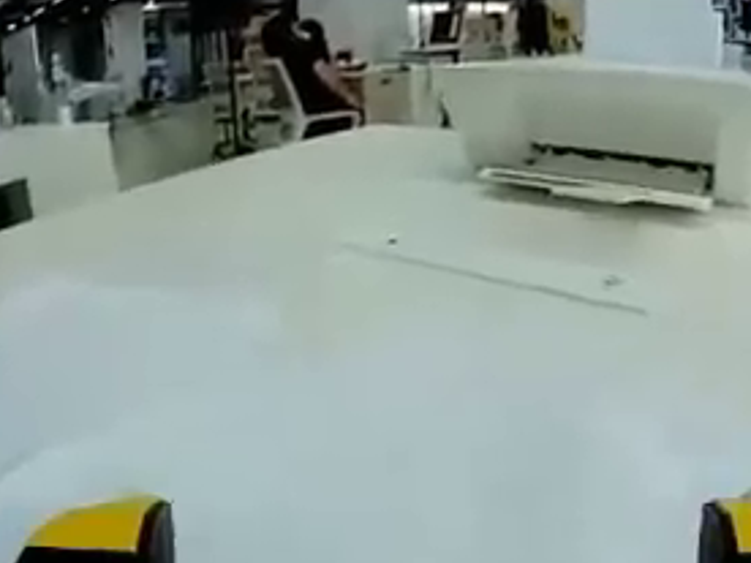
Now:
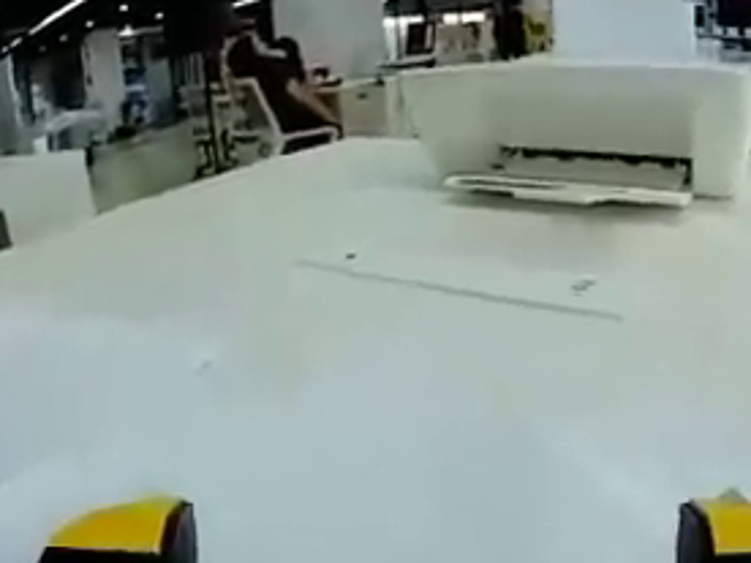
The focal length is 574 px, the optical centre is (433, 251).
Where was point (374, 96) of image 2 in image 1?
[397, 82]
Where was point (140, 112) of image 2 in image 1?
[159, 86]
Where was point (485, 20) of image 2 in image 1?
[509, 11]
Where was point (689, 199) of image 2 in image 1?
[710, 205]
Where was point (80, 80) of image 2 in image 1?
[101, 51]
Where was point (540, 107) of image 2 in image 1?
[571, 107]
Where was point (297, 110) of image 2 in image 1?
[321, 92]
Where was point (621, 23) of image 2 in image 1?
[652, 29]
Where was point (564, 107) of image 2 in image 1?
[595, 108]
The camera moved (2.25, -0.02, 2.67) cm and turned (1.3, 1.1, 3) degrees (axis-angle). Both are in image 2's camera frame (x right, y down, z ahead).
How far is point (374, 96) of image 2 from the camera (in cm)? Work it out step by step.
Same point in image 1: (397, 82)
Lens distortion: small
Without the rotation = (397, 82) rotated by (-1.3, -1.1, -3) degrees = (378, 98)
Shift in x = 378 - 374 = 4 px, too small to triangulate
Estimated depth ~ 363.2 cm
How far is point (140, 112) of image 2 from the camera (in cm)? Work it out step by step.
Same point in image 1: (159, 86)
Lens distortion: too large to triangulate
Estimated depth ~ 483.6 cm
